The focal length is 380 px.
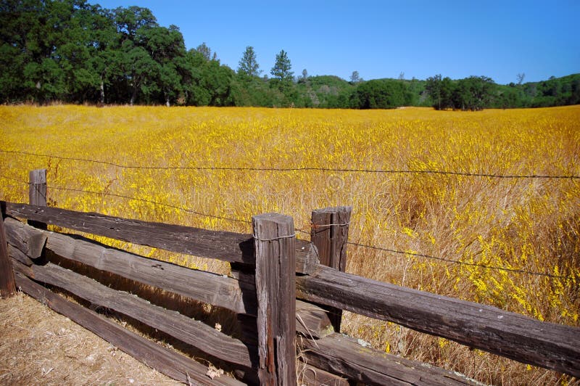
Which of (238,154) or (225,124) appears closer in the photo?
(238,154)

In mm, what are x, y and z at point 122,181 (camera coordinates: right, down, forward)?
(-3022, -203, 6918)

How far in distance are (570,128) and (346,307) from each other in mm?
11136

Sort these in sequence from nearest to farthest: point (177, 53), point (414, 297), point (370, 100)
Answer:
point (414, 297)
point (177, 53)
point (370, 100)

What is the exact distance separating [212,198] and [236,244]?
332 centimetres

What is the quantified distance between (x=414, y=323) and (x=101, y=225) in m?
2.40

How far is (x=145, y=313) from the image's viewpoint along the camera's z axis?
278cm

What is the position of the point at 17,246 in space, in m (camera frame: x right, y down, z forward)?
(-2.64, 0.51, 3.70)

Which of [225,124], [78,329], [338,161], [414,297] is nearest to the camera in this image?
[414,297]

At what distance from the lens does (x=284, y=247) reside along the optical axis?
1.86 meters

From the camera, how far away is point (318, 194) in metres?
4.75

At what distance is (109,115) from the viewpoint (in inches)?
983

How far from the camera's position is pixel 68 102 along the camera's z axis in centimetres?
4253

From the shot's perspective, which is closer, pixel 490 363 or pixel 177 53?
pixel 490 363

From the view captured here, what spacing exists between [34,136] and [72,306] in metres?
16.7

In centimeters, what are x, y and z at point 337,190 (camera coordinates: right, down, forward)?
(58, -3, 467)

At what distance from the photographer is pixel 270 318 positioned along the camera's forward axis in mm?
1972

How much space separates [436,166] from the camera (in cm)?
512

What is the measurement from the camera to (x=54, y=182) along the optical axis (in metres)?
7.13

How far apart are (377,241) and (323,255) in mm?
1700

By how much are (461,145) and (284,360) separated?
5625 mm

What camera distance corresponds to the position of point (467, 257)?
10.6ft

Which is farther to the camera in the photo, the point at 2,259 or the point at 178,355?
the point at 2,259
